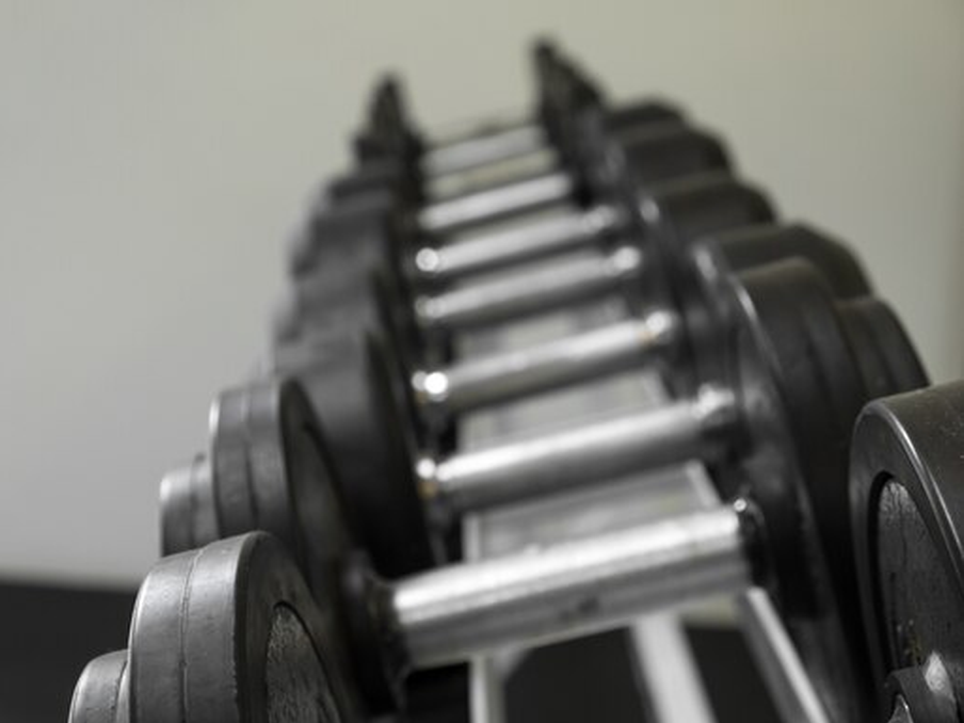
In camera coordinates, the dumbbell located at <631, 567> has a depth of 0.732 m.
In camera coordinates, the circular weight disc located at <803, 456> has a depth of 0.676 m.
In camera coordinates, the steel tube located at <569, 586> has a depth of 0.733 m.
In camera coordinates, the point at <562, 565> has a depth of 0.735 m.
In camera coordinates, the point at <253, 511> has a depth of 0.687 m.
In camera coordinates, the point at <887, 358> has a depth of 0.666 m.
